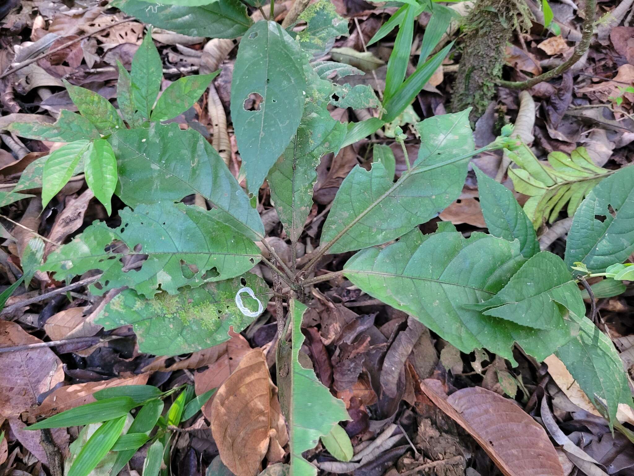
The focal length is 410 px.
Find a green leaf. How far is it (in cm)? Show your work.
Location: (452, 288)
Edges: (362, 250), (568, 339)
Apparent size = √((568 − 362)² + (339 − 250)²) = 224 px
Actual size ≈ 18.0 cm
Depth = focal length × actual size ÷ apparent size = 410 × 18.0 ÷ 224 = 32.9 cm
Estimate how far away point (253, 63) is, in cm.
28.4
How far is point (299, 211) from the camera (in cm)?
37.7
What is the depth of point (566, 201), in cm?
45.0
